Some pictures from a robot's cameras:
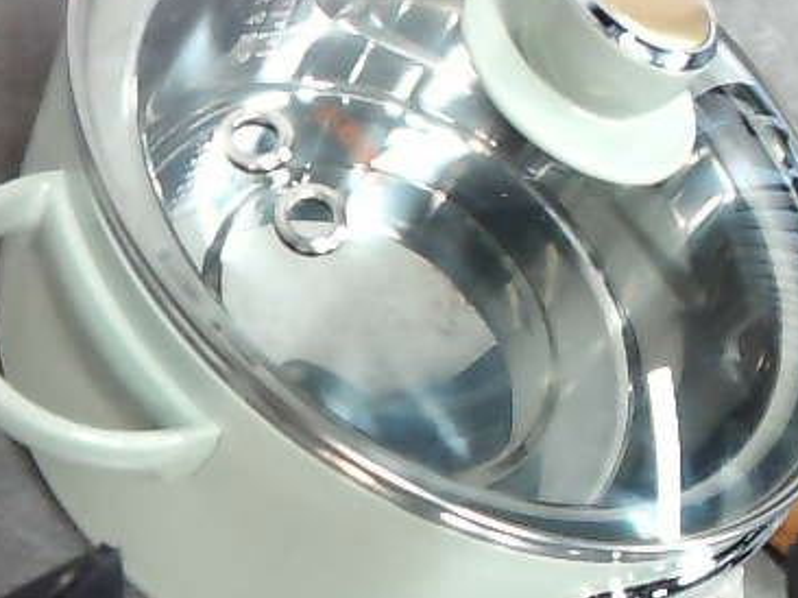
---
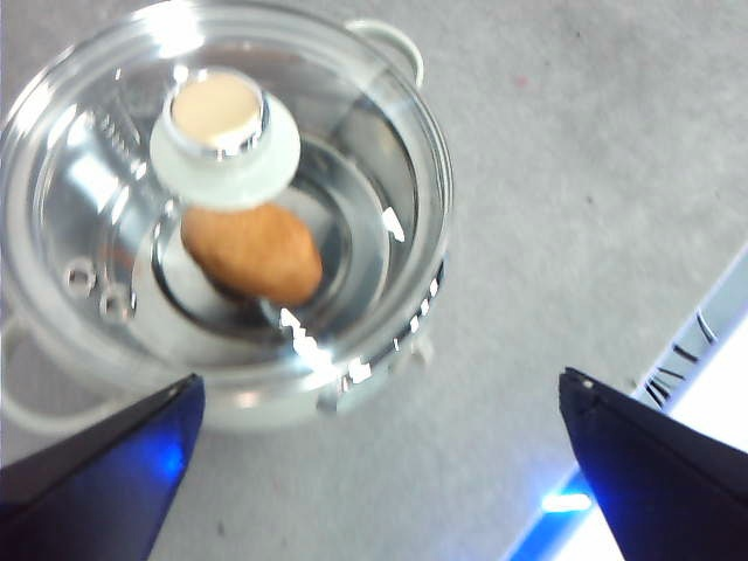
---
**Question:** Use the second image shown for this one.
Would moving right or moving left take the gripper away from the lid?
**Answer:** Right.

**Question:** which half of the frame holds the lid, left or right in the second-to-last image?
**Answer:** Right.

